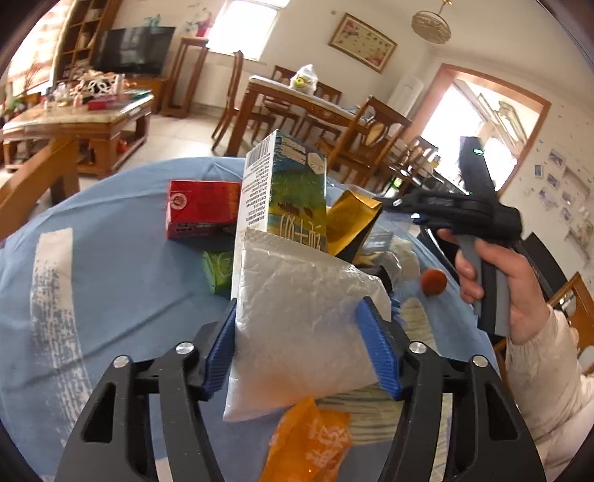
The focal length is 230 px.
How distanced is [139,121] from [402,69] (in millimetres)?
3637

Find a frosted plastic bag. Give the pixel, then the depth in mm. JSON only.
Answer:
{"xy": [297, 326], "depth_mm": 106}

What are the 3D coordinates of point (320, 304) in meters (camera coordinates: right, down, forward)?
(0.011, 0.028, 0.112)

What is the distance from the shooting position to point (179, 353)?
6.7cm

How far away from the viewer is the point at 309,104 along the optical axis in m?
1.53

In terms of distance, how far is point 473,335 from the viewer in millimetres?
247

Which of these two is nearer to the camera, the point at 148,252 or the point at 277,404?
the point at 277,404

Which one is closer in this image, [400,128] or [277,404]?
[277,404]

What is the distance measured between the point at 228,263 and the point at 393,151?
3327 millimetres

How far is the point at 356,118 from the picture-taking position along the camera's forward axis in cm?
142.6

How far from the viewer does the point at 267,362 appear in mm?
99

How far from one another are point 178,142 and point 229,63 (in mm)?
1540

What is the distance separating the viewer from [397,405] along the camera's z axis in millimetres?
136

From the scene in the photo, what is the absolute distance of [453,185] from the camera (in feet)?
9.84

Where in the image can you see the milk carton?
(282,199)

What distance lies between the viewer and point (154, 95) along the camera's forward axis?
191.9 cm

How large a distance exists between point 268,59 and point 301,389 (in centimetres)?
343.8

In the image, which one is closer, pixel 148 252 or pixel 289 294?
pixel 289 294

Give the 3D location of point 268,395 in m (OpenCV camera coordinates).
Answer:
(-0.015, 0.074, 0.099)

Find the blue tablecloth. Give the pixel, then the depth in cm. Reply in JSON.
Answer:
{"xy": [122, 297], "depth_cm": 12.1}
